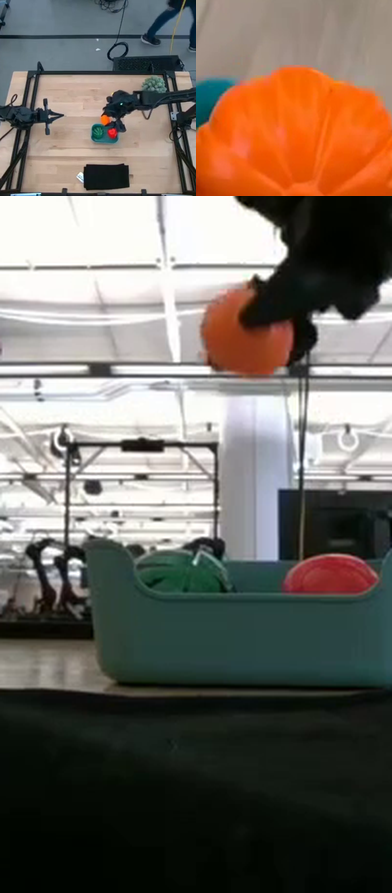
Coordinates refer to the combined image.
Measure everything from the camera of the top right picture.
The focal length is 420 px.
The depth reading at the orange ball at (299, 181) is 8.2 cm.
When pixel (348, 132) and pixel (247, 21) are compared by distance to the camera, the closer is pixel (348, 132).
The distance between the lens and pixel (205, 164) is 8.3 cm.
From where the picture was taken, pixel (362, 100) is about 9.2 cm away.
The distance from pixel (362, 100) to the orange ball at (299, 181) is 2.3 cm.
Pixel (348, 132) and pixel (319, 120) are 0.6 cm apart.
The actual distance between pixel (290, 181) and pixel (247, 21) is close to 26.7 cm.
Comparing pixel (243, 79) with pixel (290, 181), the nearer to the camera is pixel (290, 181).
